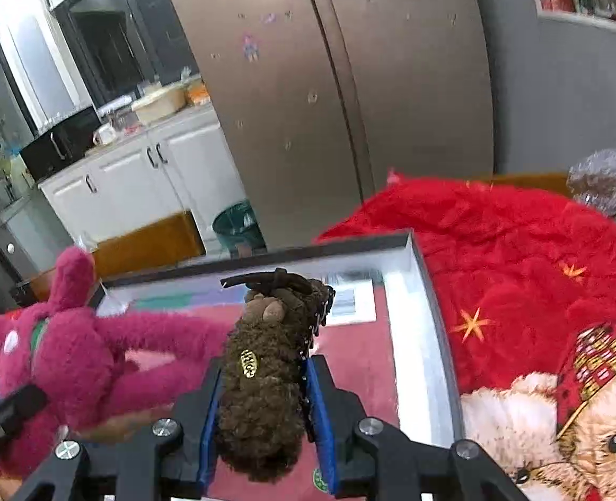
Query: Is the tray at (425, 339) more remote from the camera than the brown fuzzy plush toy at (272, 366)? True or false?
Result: True.
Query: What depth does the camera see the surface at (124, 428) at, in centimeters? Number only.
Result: 15.0
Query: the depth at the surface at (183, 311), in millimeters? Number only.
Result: 281
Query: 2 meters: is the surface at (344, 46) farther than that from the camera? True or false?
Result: False.
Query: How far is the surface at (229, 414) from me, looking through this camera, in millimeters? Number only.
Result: 82
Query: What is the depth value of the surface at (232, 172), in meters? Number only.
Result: 1.510
